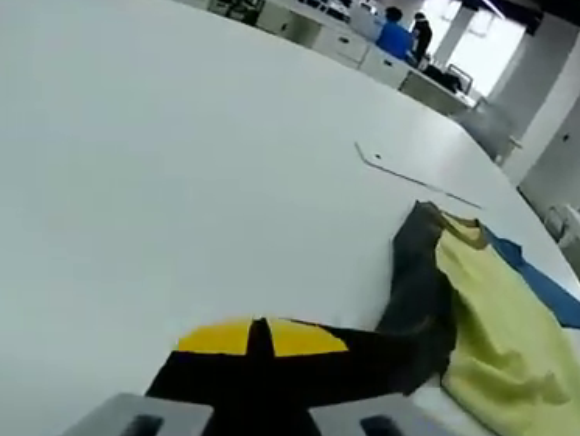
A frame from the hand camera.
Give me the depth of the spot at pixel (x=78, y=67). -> 30.2 centimetres
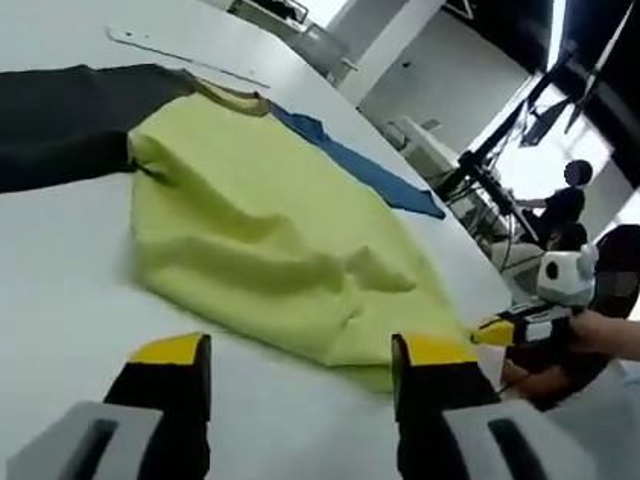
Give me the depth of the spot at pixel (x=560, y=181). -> 365.0 centimetres
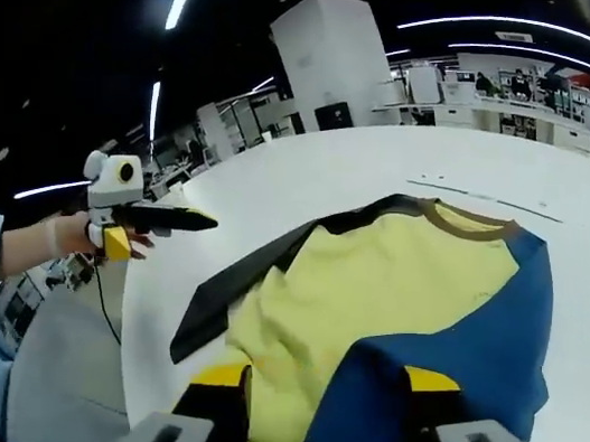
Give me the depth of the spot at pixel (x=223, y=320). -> 23.6 centimetres
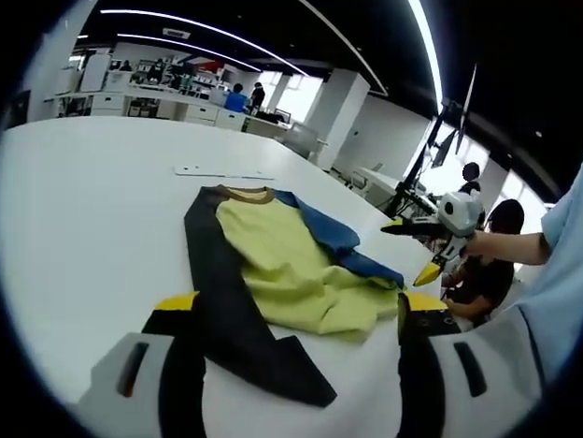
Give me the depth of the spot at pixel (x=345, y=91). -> 362.9 centimetres
